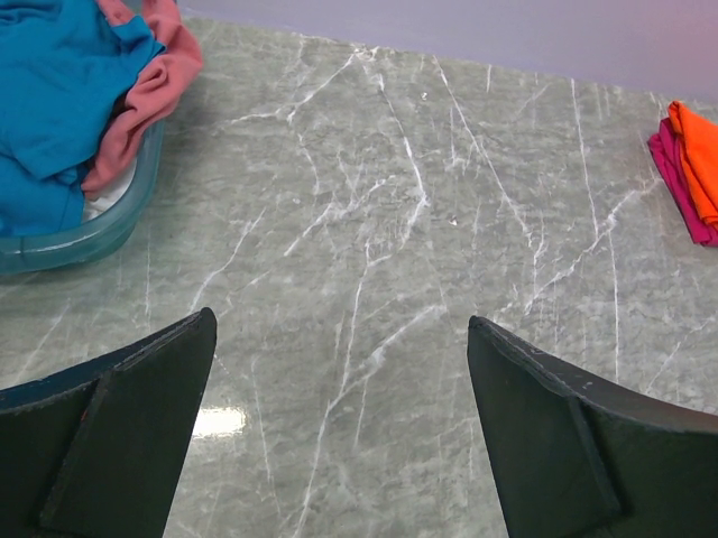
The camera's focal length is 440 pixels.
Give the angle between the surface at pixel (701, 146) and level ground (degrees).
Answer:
9
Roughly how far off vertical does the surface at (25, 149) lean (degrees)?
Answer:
65
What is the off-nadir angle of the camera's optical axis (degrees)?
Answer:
31
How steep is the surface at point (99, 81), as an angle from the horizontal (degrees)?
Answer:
2
